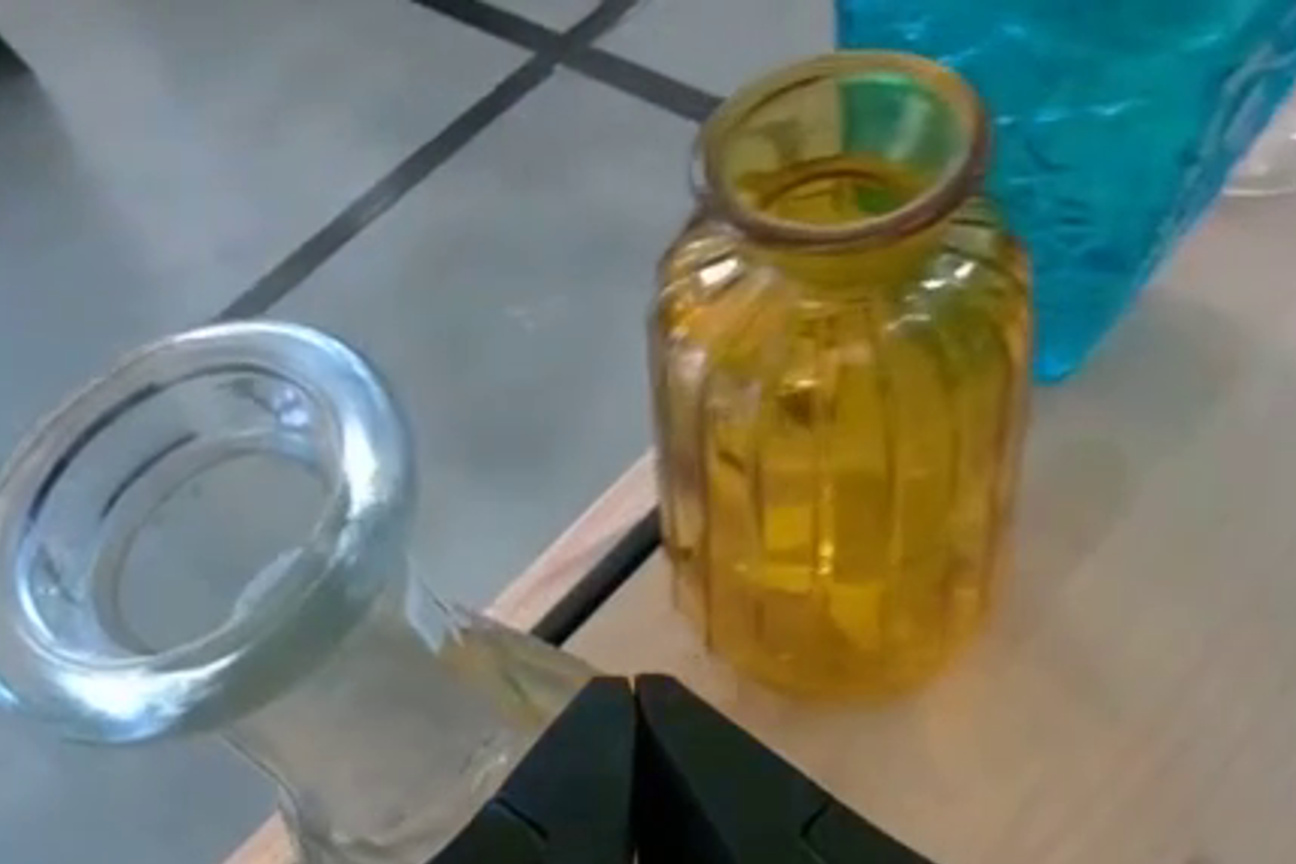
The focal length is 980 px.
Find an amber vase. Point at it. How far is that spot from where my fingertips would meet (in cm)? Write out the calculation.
Where the fingertips would meet: pixel (640, 723), depth ≈ 11.0 cm
Amber vase: pixel (841, 315), depth ≈ 12.5 cm
Forward = object depth − fingertip depth = 12.5 − 11.0 = 1.5 cm
Right of the fingertips ≈ 2.7 cm
Down from the fingertips ≈ -4.9 cm
Distance = √(forward² + right² + down²) = √(1.5² + 2.7² + (-4.9)²) = 5.8 cm
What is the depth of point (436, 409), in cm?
145.9
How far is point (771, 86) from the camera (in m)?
0.125
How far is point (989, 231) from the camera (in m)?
0.129
